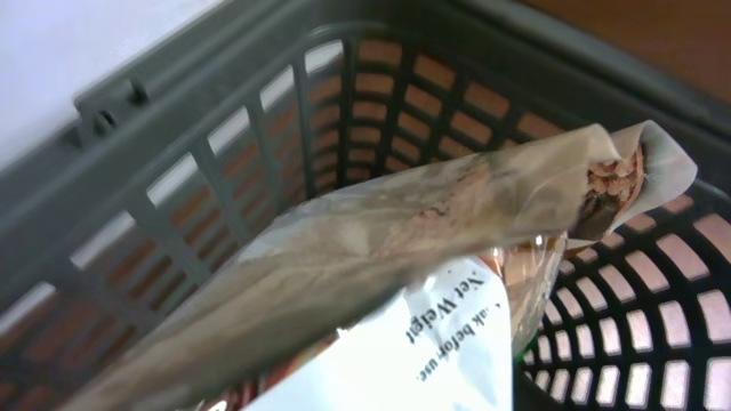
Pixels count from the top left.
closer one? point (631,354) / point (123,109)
point (123,109)
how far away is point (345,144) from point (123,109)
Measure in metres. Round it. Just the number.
0.16
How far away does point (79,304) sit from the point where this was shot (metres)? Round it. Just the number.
0.16
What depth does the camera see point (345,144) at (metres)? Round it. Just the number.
0.28
